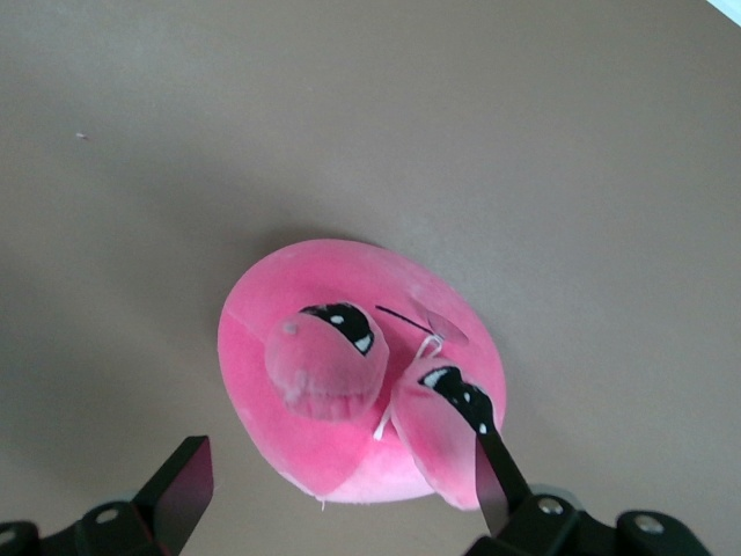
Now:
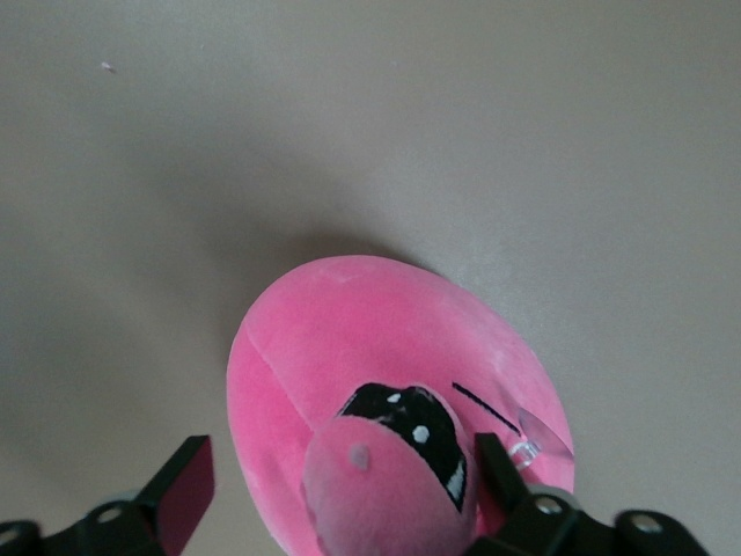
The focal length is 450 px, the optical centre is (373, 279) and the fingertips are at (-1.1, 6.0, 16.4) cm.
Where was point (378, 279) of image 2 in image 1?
[317, 250]
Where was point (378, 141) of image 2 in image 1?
[309, 153]
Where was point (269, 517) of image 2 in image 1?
[267, 449]
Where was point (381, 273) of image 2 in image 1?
[321, 246]
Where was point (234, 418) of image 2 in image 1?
[226, 373]
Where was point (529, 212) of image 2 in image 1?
[444, 187]
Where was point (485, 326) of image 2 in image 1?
[405, 270]
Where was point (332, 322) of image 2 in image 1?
[283, 282]
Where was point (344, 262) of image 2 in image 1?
[294, 246]
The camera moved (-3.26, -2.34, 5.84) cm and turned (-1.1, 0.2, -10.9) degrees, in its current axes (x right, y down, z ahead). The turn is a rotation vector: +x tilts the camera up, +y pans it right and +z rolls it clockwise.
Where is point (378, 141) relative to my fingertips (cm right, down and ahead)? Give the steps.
In image 1: (309, 153)
Lens distortion: small
With the camera's turn undone = (309, 153) rotated by (1.1, -0.2, 10.9) degrees = (333, 134)
Parallax in x = 333 - 378 = -45 px
Pixels from centre = 333 - 373 = -40 px
Depth = (focal length * move right - pixels from centre * move ahead) / parallax = (450 * (-3.26) - (-40) * 5.84) / (-45) = (-1467 - (-233.6)) / (-45) = -1233.4 / (-45) = 27.4 cm
Right of the camera = (x - centre x) * depth / focal length = (378 - 373) * 27.4 / 450 = 0.3 cm
Down from the camera = (y - centre y) * depth / focal length = (141 - 279) * 27.4 / 450 = -8.4 cm
From the fingertips = (right, down, depth) - fingertips = (0.3, -8.4, 27.4) - (-1.1, 6.0, 16.4) = (1.4, -14.4, 11.0) cm
Between the fingers? no
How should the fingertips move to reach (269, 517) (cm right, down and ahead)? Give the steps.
In image 1: (267, 449)
Lens distortion: small
With the camera's turn undone = (267, 449) rotated by (1.1, -0.2, 10.9) degrees = (237, 416)
Parallax in y = 416 - 517 = -101 px
Pixels from centre = 416 - 279 = 137 px
Depth = (focal length * move down - pixels from centre * move ahead) / parallax = (450 * (-2.34) - 137 * 5.84) / (-101) = (-1053 - 800.08) / (-101) = -1853.08 / (-101) = 18.3 cm
Right of the camera = (x - centre x) * depth / focal length = (269 - 373) * 18.3 / 450 = -4.2 cm
Down from the camera = (y - centre y) * depth / focal length = (517 - 279) * 18.3 / 450 = 9.7 cm
From the fingertips = (right, down, depth) - fingertips = (-4.2, 9.7, 18.3) - (-1.1, 6.0, 16.4) = (-3.1, 3.7, 1.9) cm
Between the fingers? no
